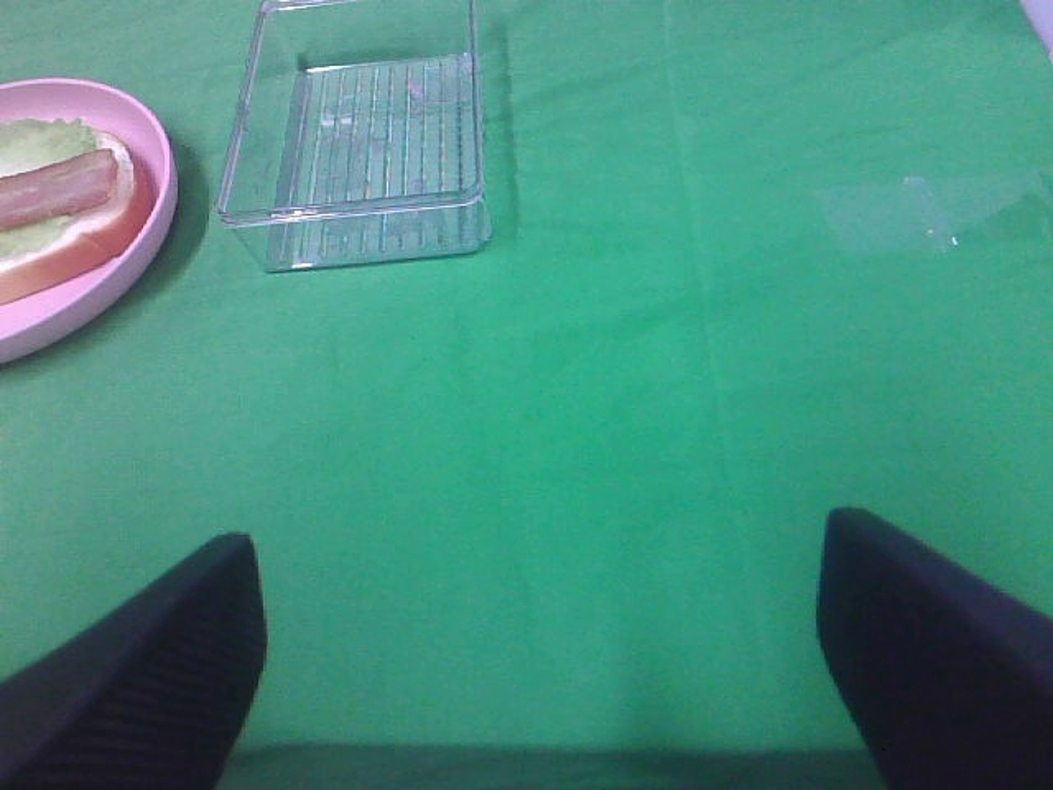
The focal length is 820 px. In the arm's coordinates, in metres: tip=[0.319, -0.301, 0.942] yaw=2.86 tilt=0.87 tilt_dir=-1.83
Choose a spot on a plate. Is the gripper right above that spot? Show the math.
Plate: at (38, 320)
Going straight down, the gripper lands at: (524, 725)
Error right in the image ≈ -0.232 m
Error up in the image ≈ 0.181 m
Image right, in the arm's axes = (cos(yaw), sin(yaw)) = (cos(2.86), sin(2.86)) = (-0.961, 0.278)
Image up, in the arm's axes = (-sin(yaw), cos(yaw)) = (-0.278, -0.961)
Move = error right * image right + error up * image up = -0.232 * (-0.961, 0.278) + 0.181 * (-0.278, -0.961) = (0.173, -0.238) m
Target = tip + move = (0.319, -0.301) + (0.173, -0.238) = (0.492, -0.539) m
Distance to move = sqrt(0.173^2 + (-0.238)^2) = 0.294 m
Lined up (within 0.02 m)? 0.294 >= 0.02, so no
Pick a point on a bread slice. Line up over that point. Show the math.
Bread slice: at (96, 234)
Going straight down, the gripper lands at: (524, 725)
Error right in the image ≈ -0.226 m
Error up in the image ≈ 0.242 m
Image right, in the arm's axes = (cos(yaw), sin(yaw)) = (cos(2.86), sin(2.86)) = (-0.961, 0.278)
Image up, in the arm's axes = (-sin(yaw), cos(yaw)) = (-0.278, -0.961)
Move = error right * image right + error up * image up = -0.226 * (-0.961, 0.278) + 0.242 * (-0.278, -0.961) = (0.150, -0.295) m
Target = tip + move = (0.319, -0.301) + (0.150, -0.295) = (0.469, -0.596) m
Distance to move = sqrt(0.150^2 + (-0.295)^2) = 0.331 m
Lined up to begin with (within 0.02 m)? 0.331 >= 0.02, so no
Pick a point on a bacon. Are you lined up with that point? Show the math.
Bacon: at (74, 185)
Going straight down, the gripper lands at: (524, 725)
Error right in the image ≈ -0.242 m
Error up in the image ≈ 0.270 m
Image right, in the arm's axes = (cos(yaw), sin(yaw)) = (cos(2.86), sin(2.86)) = (-0.961, 0.278)
Image up, in the arm's axes = (-sin(yaw), cos(yaw)) = (-0.278, -0.961)
Move = error right * image right + error up * image up = -0.242 * (-0.961, 0.278) + 0.270 * (-0.278, -0.961) = (0.158, -0.327) m
Target = tip + move = (0.319, -0.301) + (0.158, -0.327) = (0.477, -0.628) m
Distance to move = sqrt(0.158^2 + (-0.327)^2) = 0.363 m
Lined up (within 0.02 m)? 0.363 >= 0.02, so no
